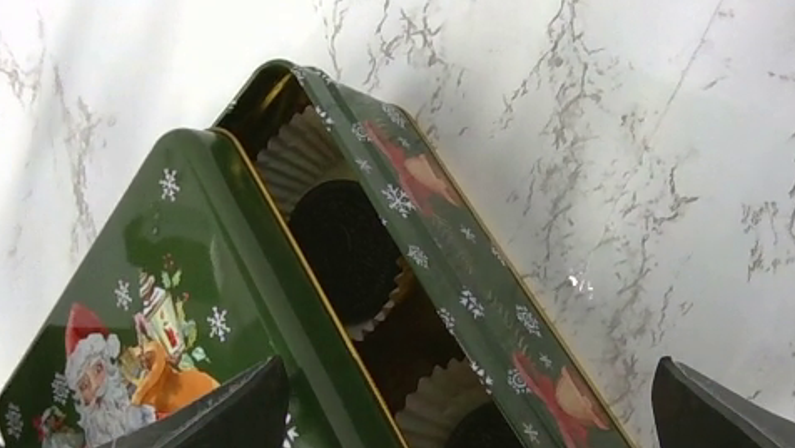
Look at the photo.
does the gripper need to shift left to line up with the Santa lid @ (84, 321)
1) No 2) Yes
2
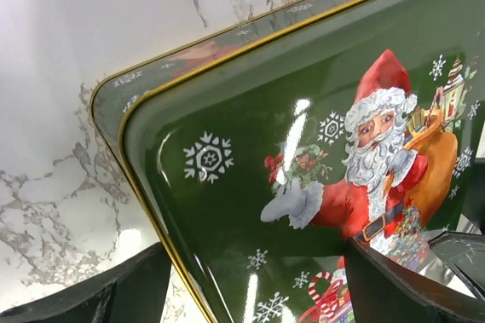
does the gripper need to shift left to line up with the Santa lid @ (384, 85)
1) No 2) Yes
1
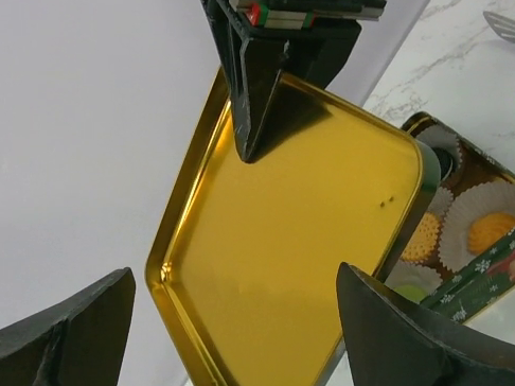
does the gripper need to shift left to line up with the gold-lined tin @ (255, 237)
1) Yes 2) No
2
